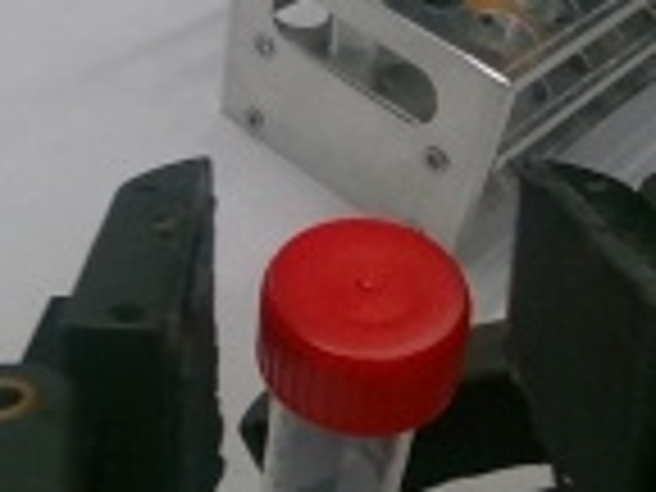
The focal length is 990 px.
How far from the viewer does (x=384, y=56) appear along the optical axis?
0.978 feet

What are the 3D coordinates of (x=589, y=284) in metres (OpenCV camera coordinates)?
(0.022, 0.003, 0.086)

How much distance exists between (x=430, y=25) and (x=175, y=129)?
106 millimetres

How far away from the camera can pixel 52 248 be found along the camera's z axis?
29.4 centimetres

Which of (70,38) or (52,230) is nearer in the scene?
(52,230)

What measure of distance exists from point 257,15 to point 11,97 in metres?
0.095

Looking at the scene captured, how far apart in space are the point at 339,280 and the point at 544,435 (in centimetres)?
2.6

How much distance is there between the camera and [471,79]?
0.269 metres

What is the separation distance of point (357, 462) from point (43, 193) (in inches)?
8.74

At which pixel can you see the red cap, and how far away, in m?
(362, 325), 0.100 m

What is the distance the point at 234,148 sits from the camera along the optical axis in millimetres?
338

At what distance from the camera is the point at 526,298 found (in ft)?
0.334

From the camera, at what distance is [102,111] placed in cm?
34.0

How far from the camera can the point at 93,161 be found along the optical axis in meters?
0.323

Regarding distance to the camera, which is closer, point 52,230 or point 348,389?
point 348,389

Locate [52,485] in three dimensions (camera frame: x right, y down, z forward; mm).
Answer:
(-18, 15, 62)

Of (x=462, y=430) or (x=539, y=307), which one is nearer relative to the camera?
(x=539, y=307)

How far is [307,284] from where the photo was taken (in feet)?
0.340
